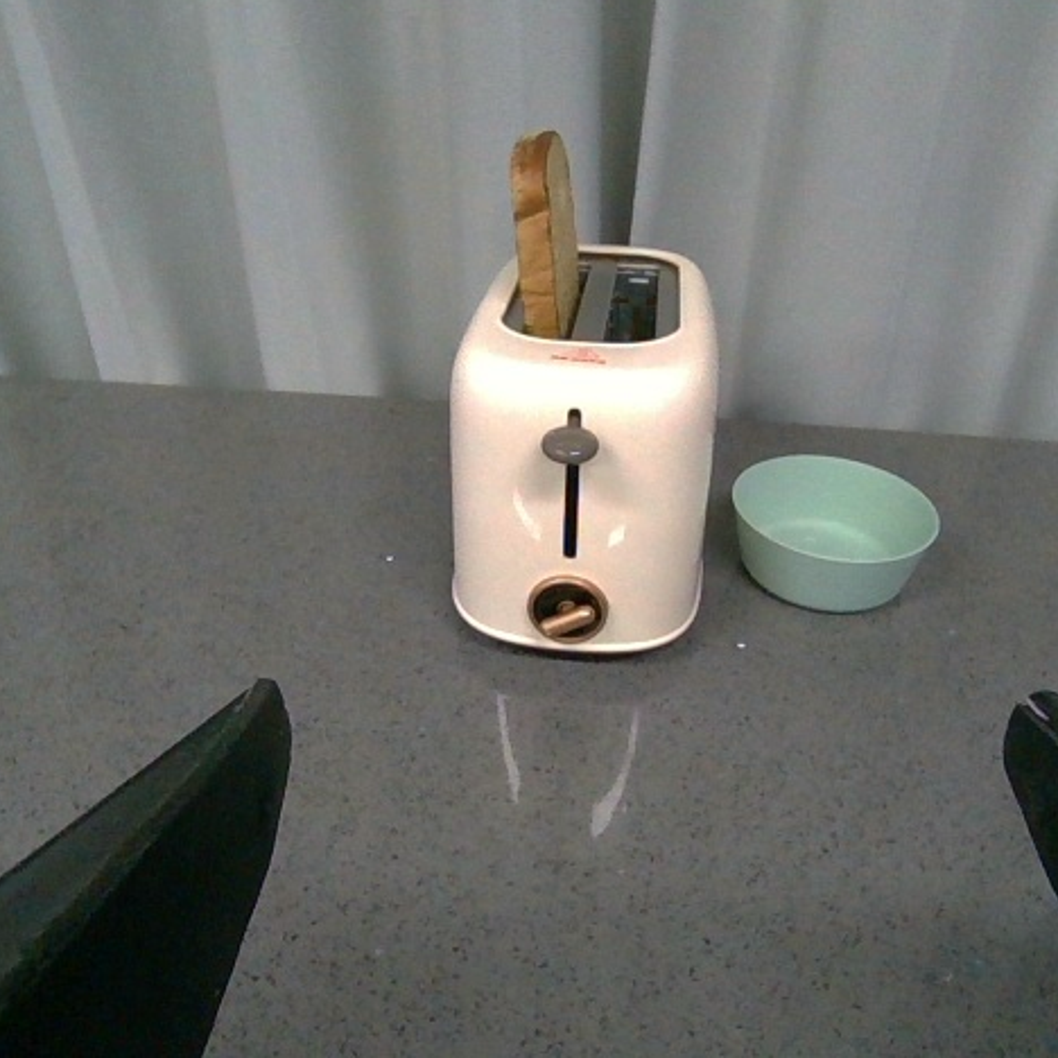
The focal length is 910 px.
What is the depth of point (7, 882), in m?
0.07
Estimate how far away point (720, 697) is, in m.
0.46
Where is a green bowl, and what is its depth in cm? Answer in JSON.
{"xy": [835, 532], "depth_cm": 58.7}
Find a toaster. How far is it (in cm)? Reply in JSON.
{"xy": [582, 484], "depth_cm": 40.8}
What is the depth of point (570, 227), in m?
0.48
